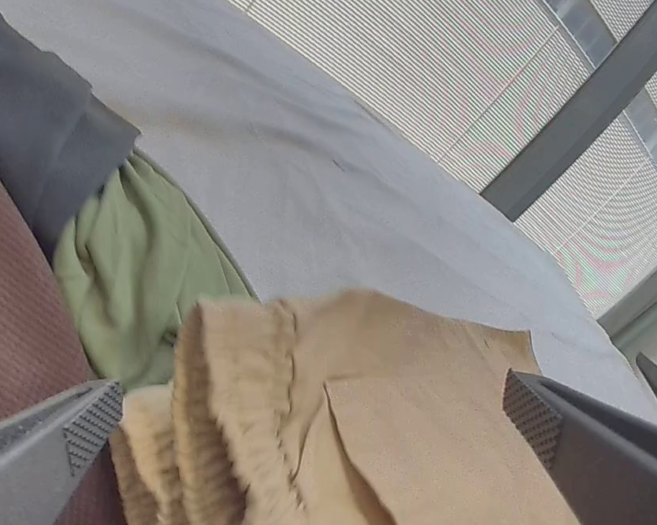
If you measured straight from pixel 467,12 to pixel 616,179 with a ruler, what would you get, in centimeters?
about 92.8 cm
If you measured straight from pixel 76,259 to pixel 12,269 with a ruler, what would you get, in centimeters?
about 2.6 cm
If you measured straight from pixel 51,235 to pixel 376,33 with a ruler, what would you get, in centimeters?
about 113.2 cm
Depth reading at pixel 616,179, in centimeters?
about 140.8 cm
